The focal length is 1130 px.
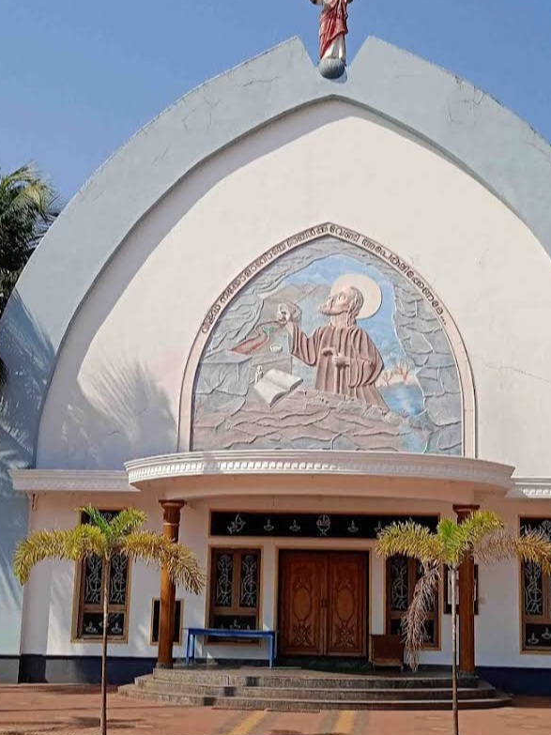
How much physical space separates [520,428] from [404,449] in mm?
1989

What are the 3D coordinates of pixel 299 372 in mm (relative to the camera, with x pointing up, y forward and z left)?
(-78, 18689, -405)

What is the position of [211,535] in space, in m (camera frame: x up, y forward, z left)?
(-2.75, 18.52, 1.04)

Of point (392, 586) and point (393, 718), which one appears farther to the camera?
point (392, 586)

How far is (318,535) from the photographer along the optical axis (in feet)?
60.5

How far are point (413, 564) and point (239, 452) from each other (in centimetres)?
382

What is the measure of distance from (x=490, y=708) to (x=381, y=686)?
1598 mm

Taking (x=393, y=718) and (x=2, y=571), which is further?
(x=2, y=571)

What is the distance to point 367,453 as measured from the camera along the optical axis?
16.4 m

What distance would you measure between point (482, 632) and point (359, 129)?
351 inches

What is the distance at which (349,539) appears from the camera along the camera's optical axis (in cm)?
1838

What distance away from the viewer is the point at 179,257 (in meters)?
19.8

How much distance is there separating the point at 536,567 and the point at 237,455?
5.37 m

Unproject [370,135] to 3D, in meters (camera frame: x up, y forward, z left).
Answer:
(4.09, 20.09, -1.68)

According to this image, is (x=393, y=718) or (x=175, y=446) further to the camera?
(x=175, y=446)

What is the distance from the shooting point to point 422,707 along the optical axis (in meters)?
15.3

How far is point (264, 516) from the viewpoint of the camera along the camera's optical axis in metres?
18.6

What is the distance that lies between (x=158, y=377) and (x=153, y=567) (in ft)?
10.4

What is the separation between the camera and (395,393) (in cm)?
1851

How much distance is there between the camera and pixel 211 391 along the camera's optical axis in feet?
62.0

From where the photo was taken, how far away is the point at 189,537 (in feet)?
60.9
